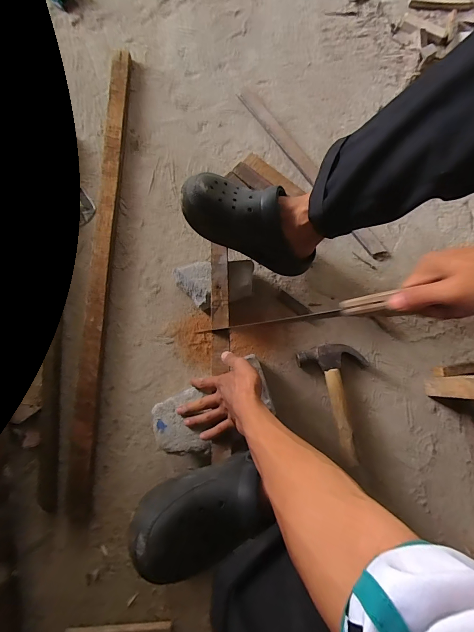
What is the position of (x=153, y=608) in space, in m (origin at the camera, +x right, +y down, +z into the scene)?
(-0.143, 0.504, 0.540)

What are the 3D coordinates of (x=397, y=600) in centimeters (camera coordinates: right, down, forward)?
(7.4, 13.2, 14.5)

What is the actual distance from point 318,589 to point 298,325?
464 millimetres

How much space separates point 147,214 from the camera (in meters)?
0.673

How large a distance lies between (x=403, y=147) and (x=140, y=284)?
50.6 cm

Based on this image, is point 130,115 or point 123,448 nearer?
point 123,448

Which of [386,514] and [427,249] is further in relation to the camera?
[427,249]

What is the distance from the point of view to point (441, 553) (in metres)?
0.168

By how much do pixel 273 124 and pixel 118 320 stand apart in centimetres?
55.0

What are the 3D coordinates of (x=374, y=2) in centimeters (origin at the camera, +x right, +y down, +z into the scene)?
(33.6, -76.6, 76.7)

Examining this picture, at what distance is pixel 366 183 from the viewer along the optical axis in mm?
414

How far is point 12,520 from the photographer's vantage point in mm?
561

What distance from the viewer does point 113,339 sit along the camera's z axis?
0.638 m

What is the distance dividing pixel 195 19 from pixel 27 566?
1209 millimetres

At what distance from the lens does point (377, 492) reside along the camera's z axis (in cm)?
56.8

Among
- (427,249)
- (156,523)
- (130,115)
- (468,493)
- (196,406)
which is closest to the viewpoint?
(156,523)

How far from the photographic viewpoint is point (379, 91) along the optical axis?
2.395 ft

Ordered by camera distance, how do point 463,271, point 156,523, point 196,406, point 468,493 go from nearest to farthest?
point 463,271, point 156,523, point 196,406, point 468,493

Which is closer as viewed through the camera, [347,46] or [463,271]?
[463,271]

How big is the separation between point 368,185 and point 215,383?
363 millimetres

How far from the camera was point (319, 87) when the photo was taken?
0.730 metres

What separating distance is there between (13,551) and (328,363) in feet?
2.124

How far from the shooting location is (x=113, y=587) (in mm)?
561
